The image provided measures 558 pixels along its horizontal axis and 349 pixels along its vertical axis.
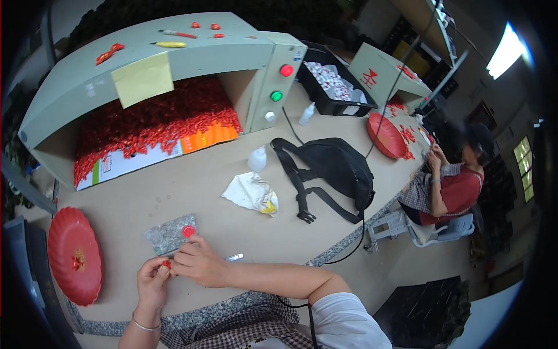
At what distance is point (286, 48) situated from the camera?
315mm

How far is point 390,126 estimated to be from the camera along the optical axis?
2.761ft

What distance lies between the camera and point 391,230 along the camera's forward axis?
1087 mm

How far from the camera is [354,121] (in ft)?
2.473

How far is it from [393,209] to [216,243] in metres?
1.264

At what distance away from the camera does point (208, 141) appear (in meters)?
0.463

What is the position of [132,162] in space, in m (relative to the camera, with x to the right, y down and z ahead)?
(-0.376, -0.011, 0.373)

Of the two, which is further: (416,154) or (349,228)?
(416,154)

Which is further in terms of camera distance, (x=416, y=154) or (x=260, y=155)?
(x=416, y=154)

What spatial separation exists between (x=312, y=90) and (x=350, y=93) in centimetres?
29.6

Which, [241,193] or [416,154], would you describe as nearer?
[241,193]

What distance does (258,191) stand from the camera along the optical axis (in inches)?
17.22

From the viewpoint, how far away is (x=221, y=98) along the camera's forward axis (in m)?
0.532

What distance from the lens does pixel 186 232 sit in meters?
0.327

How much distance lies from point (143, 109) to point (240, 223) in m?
0.454

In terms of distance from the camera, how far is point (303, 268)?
1.035 feet

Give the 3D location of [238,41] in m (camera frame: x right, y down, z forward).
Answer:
(-0.061, -0.226, 0.263)

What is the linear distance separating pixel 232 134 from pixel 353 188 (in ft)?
1.239

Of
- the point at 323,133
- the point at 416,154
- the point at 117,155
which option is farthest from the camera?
the point at 416,154

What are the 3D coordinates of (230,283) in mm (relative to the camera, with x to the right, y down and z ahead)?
(-76, 212, 268)

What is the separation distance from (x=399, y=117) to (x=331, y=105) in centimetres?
83.4

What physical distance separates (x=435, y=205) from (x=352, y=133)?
0.665m

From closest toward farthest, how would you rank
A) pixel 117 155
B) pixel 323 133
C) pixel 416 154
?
1. pixel 117 155
2. pixel 323 133
3. pixel 416 154
